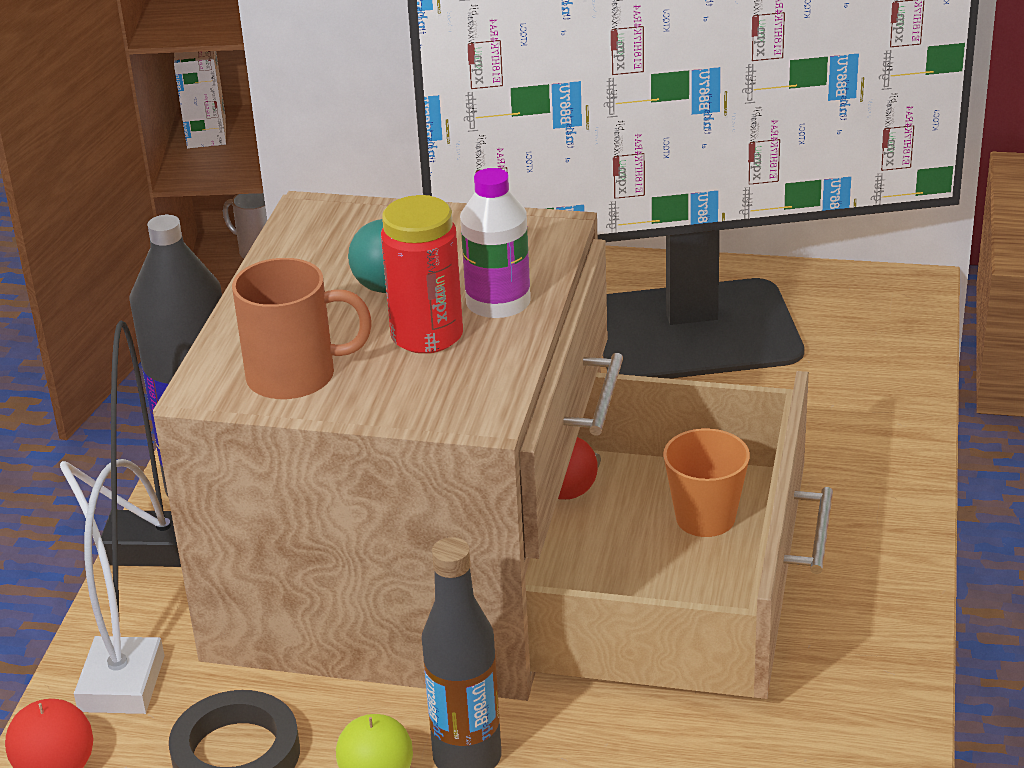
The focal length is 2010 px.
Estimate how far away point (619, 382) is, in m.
2.00
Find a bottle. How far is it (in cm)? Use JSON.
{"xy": [460, 666], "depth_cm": 164.3}
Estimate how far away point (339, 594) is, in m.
1.77
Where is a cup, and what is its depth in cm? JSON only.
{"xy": [706, 479], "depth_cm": 188.6}
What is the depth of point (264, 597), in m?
1.79
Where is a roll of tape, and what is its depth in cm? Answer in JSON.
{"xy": [236, 713], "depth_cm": 177.8}
